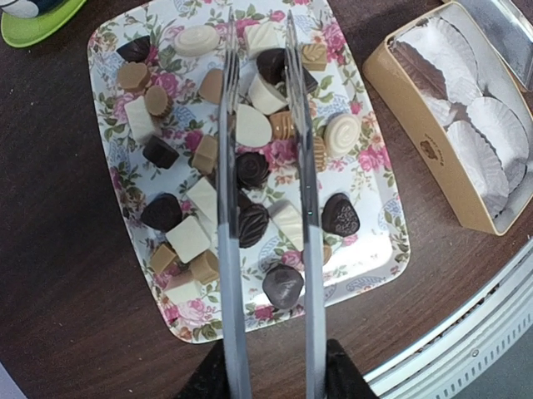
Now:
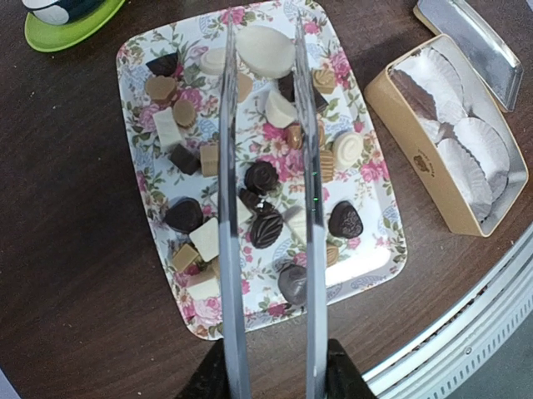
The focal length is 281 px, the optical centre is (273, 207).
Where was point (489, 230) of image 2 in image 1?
[504, 228]
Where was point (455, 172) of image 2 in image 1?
[467, 159]
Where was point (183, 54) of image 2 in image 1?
[158, 36]
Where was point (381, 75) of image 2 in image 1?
[380, 48]
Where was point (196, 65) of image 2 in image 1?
[172, 47]
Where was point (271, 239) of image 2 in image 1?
[255, 238]
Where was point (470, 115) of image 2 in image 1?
[485, 94]
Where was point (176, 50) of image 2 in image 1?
[151, 32]
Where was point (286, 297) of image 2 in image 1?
[272, 300]
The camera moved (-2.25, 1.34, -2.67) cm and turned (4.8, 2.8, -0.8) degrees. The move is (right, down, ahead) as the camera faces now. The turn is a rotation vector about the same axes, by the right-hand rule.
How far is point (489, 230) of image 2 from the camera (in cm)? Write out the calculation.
In image 1: (504, 228)
Lens distortion: too large to triangulate
Estimated depth ~ 22.1 cm
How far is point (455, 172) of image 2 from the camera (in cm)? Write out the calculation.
In image 1: (467, 159)
Lens distortion: too large to triangulate
Estimated depth ~ 26.1 cm
